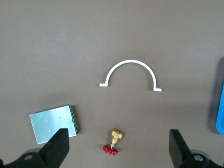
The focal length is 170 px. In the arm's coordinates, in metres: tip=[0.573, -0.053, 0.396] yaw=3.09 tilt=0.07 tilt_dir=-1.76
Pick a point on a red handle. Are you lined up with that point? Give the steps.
Red handle: at (110, 150)
Where the gripper would land: (125, 91)
Error right in the image: about -0.051 m
Error up in the image: about -0.186 m
Image right, in the arm's axes = (cos(yaw), sin(yaw)) = (cos(3.09), sin(3.09)) = (-0.999, 0.052)
Image up, in the arm's axes = (-sin(yaw), cos(yaw)) = (-0.052, -0.999)
Move = error right * image right + error up * image up = -0.051 * (-0.999, 0.052) + (-0.186) * (-0.052, -0.999) = (0.061, 0.183) m
Goal = tip + move = (0.573, -0.053) + (0.061, 0.183) = (0.634, 0.130) m
Distance to move = sqrt(0.061^2 + 0.183^2) = 0.193 m
Lined up (within 0.02 m)? 0.193 >= 0.02, so no
